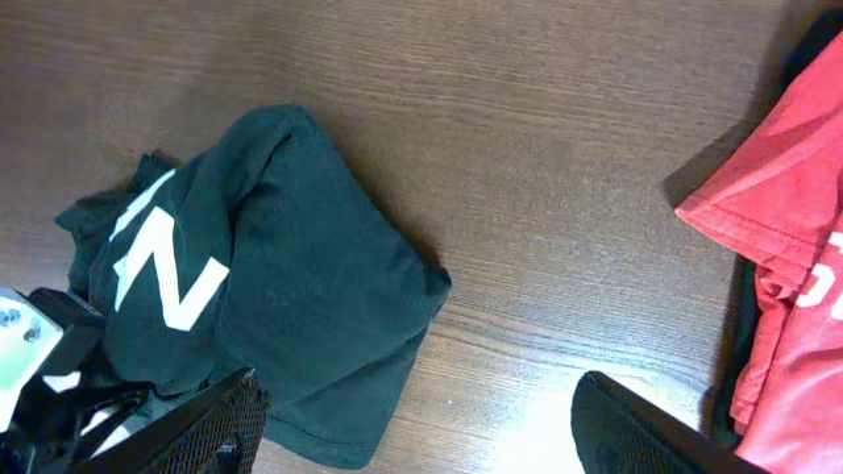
Along the approach direction, how far must the gripper still advance to reach the red garment at (765, 206)? Tell me briefly. -> Around 19.6 centimeters forward.
Q: how far are the fingertips from the cloth at (246, 267)? Tell me briefly. -> My estimate: 20.6 centimeters.
which way to nudge the arm for the red garment at (765, 206), left or right
Tell me briefly. -> right
